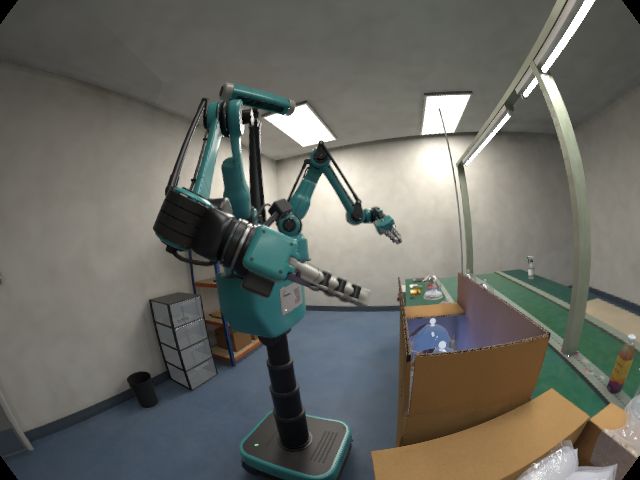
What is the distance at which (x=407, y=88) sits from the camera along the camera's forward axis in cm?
207.1

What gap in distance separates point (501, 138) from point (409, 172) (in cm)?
186.5

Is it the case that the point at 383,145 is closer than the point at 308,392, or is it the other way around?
the point at 308,392

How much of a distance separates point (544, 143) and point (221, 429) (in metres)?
5.805

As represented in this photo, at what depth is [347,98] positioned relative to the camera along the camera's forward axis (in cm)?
232.3

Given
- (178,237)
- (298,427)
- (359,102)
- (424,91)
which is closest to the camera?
(178,237)

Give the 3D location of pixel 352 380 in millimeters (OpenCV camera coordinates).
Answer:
(298, 1288, 1851)

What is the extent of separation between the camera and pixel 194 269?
2371 millimetres

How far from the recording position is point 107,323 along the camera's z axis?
129.2 cm

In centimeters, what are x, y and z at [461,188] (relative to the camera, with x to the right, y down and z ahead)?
(159.3, -58.0, 224.0)

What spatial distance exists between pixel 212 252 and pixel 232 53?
201.4 cm

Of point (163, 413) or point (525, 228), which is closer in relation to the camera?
point (163, 413)

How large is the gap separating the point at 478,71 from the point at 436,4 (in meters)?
1.051

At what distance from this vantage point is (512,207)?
286.4 cm

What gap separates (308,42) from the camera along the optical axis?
139.2 cm

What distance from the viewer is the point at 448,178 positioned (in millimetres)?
3247

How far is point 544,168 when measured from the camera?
8.384 ft

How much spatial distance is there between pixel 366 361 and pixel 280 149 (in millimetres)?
3456

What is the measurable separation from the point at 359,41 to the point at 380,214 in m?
1.549

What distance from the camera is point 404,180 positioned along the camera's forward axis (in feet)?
11.494

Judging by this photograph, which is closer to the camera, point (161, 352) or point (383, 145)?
point (161, 352)

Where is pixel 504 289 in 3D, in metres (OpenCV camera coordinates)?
(1.623, 0.435, 1.562)

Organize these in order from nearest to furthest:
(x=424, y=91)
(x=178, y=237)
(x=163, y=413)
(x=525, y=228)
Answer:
(x=178, y=237) < (x=163, y=413) < (x=424, y=91) < (x=525, y=228)
